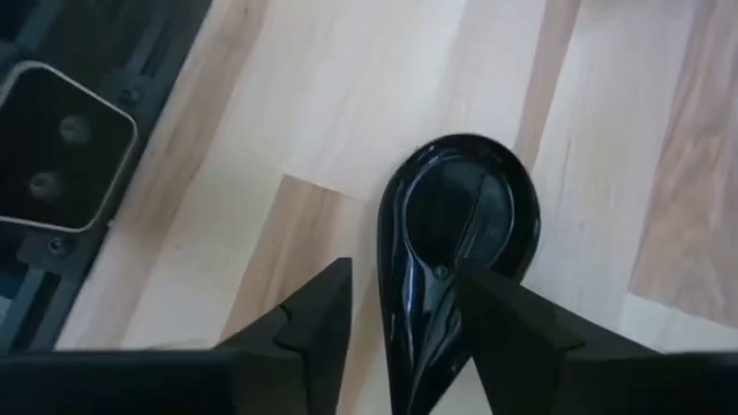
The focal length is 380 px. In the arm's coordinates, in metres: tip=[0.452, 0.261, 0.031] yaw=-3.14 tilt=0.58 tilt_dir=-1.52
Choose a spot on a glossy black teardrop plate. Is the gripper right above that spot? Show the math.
Glossy black teardrop plate: pixel (459, 213)
Where the gripper would land: (406, 274)
Gap right in the picture ≈ 0.018 m
Gap up in the picture ≈ 0.020 m
Picture right, in the arm's axes = (cos(yaw), sin(yaw)) = (cos(-3.14), sin(-3.14)) = (-1.000, -0.002)
Picture up, in the arm's axes = (-sin(yaw), cos(yaw)) = (0.002, -1.000)
Move = gap right × picture right + gap up × picture up = 0.018 × (-1.000, -0.002) + 0.020 × (0.002, -1.000) = (-0.018, -0.020) m
Goal = tip + move = (0.452, 0.261) + (-0.018, -0.020) = (0.434, 0.241) m
Distance to move = √((-0.018)² + (-0.020)²) = 0.027 m
Lined up (within 0.02 m)? 0.027 ≥ 0.02, so no
